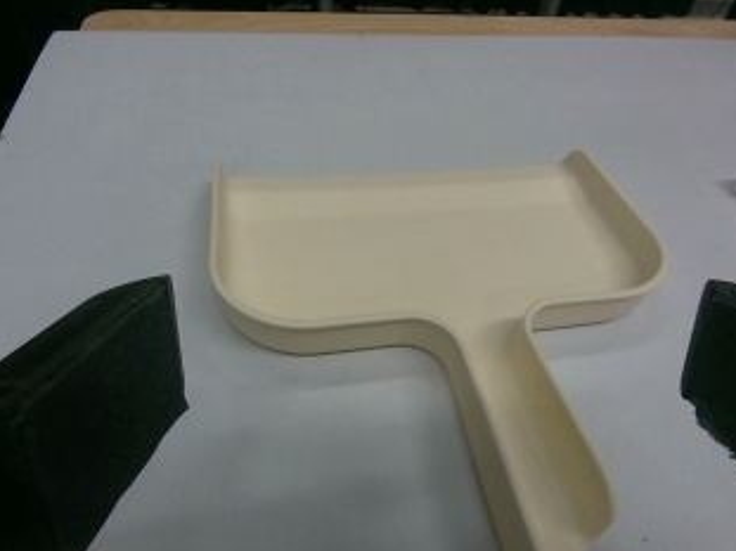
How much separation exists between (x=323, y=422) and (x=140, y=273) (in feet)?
0.310

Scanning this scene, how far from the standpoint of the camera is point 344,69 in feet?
1.079

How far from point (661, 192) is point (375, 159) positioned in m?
0.148

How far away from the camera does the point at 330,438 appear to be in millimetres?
155

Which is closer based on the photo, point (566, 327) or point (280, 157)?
point (566, 327)

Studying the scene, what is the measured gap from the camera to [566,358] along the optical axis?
181 millimetres

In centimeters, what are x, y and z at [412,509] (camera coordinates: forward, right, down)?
(14.2, 1.3, 6.5)

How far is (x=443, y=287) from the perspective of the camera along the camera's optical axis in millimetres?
200

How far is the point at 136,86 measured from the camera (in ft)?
0.971

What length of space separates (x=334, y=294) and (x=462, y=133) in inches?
5.52

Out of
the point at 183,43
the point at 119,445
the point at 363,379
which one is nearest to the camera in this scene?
the point at 119,445

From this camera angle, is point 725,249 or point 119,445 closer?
point 119,445

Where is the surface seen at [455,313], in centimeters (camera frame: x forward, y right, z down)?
(19.1, 3.3, 1.4)

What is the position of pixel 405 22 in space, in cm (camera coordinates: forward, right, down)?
(44.9, 3.3, -22.2)

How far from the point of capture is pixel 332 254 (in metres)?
0.209

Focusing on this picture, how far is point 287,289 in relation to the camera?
195 mm

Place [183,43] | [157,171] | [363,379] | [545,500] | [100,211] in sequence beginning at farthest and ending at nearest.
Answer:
1. [183,43]
2. [157,171]
3. [100,211]
4. [363,379]
5. [545,500]

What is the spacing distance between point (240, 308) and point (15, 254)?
0.103m

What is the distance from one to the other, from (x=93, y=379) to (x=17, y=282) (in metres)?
0.155

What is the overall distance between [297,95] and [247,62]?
51mm

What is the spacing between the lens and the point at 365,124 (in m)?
0.284

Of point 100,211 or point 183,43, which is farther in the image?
point 183,43

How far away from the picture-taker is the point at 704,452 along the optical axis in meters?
0.159
